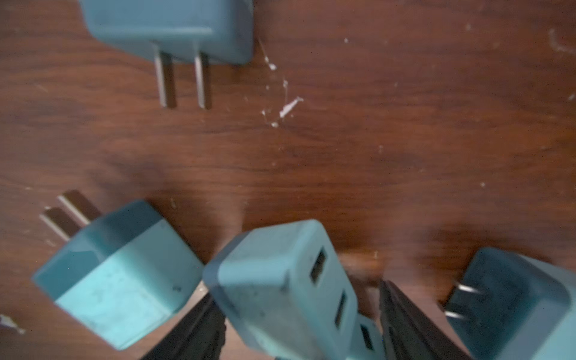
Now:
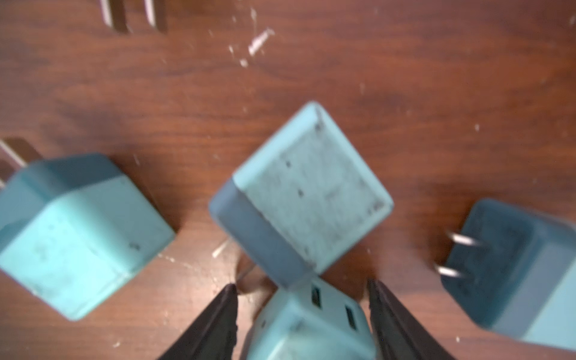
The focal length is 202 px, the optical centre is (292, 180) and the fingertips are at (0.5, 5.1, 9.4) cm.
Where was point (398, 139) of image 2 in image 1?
[411, 192]
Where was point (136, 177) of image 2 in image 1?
[172, 218]
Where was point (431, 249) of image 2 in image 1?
[438, 285]
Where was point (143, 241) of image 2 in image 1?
[183, 282]
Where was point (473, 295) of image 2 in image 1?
[475, 334]
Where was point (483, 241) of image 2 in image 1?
[484, 290]
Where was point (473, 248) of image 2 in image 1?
[475, 294]
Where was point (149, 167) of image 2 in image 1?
[184, 210]
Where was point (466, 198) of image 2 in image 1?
[470, 244]
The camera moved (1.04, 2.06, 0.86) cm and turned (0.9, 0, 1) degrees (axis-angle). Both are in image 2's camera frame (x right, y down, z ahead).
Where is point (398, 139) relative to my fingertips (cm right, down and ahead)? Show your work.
In image 1: (411, 192)
Lens distortion: small
Without the rotation = (411, 192) rotated by (-0.9, 0, -1) degrees = (411, 193)
Disparity in y = 193 − 139 = 54 px
Pixels from centre = 193 − 180 = 13 px
Depth = (focal length × move down − pixels from centre × move ahead) / disparity = (202 × 2.06 − 13 × 0.86) / 54 = (416.12 − 11.18) / 54 = 404.94 / 54 = 7.5 cm
Right of the camera = (x − centre x) × depth / focal length = (398 − 292) × 7.5 / 202 = 3.9 cm
Down from the camera = (y − centre y) × depth / focal length = (139 − 180) × 7.5 / 202 = -1.5 cm
From the fingertips = (right, down, depth) − fingertips = (3.9, -1.5, 7.5) − (0.5, 5.1, 9.4) = (3.4, -6.6, -1.9) cm
Would closing now pinch that exact spot? no
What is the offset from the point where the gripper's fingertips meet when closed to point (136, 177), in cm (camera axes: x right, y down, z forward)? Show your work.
In image 1: (172, 218)
Lens distortion: small
Without the rotation = (172, 218) rotated by (-0.9, 0, -1) degrees = (172, 223)
Disparity in y = 223 − 177 = 46 px
Pixels from centre = 223 − 180 = 43 px
Depth = (focal length × move down − pixels from centre × move ahead) / disparity = (202 × 2.06 − 43 × 0.86) / 46 = (416.12 − 36.98) / 46 = 379.14 / 46 = 8.2 cm
Right of the camera = (x − centre x) × depth / focal length = (136 − 292) × 8.2 / 202 = -6.3 cm
Down from the camera = (y − centre y) × depth / focal length = (177 − 180) × 8.2 / 202 = -0.1 cm
From the fingertips = (right, down, depth) − fingertips = (-6.3, -0.1, 8.2) − (0.5, 5.1, 9.4) = (-6.8, -5.2, -1.2) cm
Would closing now pinch that exact spot? no
